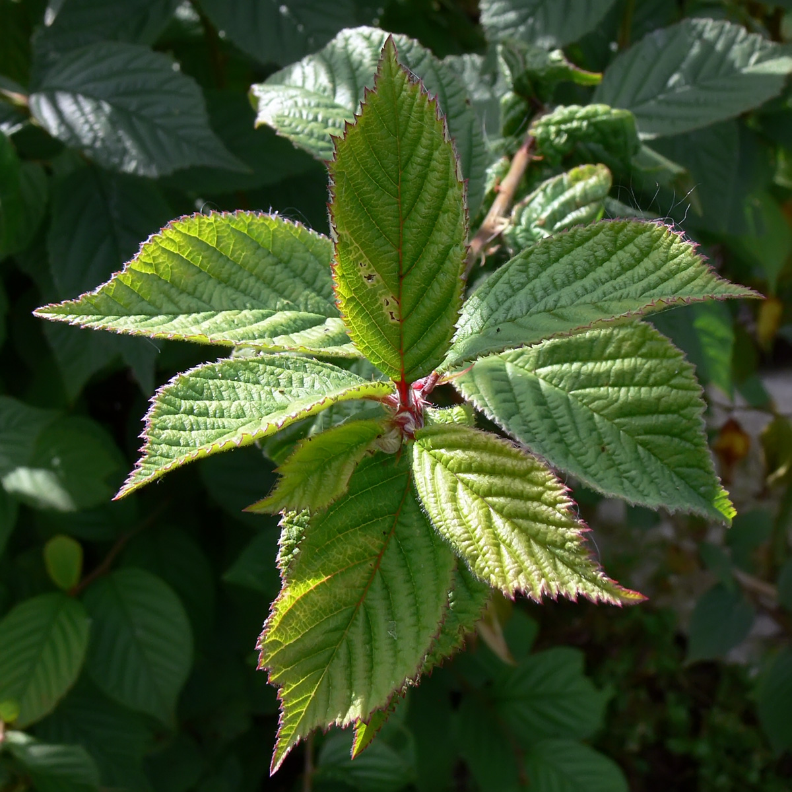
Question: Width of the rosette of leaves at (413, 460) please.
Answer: Roughly 0.130 m

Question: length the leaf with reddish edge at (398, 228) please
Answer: Roughly 0.072 m

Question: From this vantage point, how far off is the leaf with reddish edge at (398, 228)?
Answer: Roughly 0.232 m

